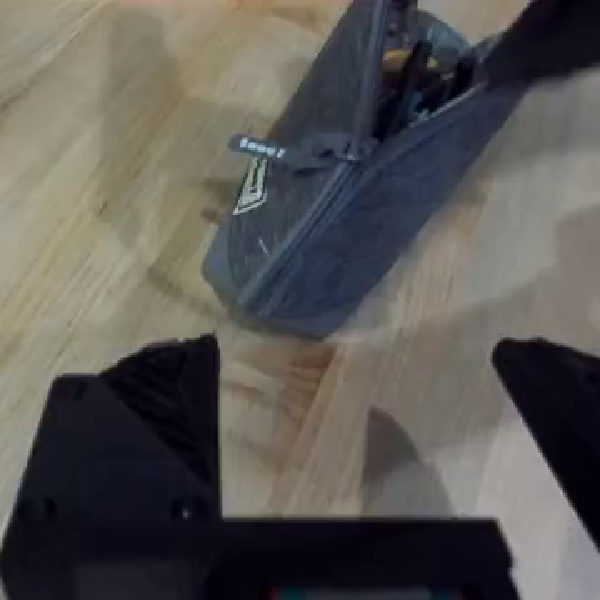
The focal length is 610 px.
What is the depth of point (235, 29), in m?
0.403
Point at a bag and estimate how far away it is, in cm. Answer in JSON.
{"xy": [344, 192], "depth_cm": 25.9}
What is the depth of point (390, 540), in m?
0.097
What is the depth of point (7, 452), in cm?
26.8
